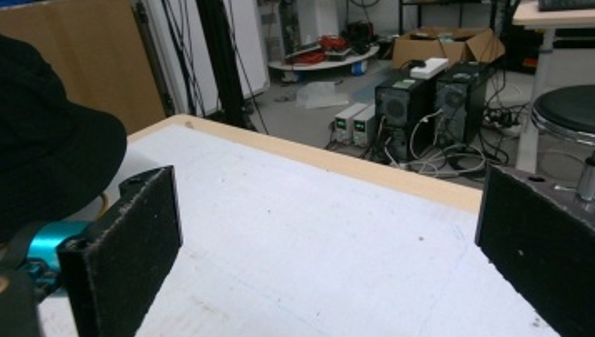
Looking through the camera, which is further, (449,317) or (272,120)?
(272,120)

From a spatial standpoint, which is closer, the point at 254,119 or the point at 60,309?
the point at 60,309

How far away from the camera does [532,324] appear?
259mm

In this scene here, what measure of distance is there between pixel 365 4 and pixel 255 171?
133.83 inches

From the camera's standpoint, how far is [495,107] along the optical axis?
2.132m

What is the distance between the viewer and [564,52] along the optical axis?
4.941 ft

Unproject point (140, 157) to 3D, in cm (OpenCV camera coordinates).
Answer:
(-26.4, -1.8, 60.2)

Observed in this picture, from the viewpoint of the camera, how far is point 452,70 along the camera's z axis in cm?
172.9

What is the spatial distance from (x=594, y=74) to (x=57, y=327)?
192.3cm

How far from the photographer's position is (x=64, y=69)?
5.583ft

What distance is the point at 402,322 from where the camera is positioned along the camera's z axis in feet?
0.905

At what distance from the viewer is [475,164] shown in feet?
5.518

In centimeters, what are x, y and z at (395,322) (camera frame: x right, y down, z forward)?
(7.4, 11.7, 27.7)

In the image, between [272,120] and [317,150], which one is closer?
[317,150]

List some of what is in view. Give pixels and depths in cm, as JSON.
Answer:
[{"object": "hat", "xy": [2, 132], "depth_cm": 34.0}]

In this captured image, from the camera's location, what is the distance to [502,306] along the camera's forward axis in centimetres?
27.5

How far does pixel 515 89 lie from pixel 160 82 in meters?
2.234

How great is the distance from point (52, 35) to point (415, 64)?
5.618ft
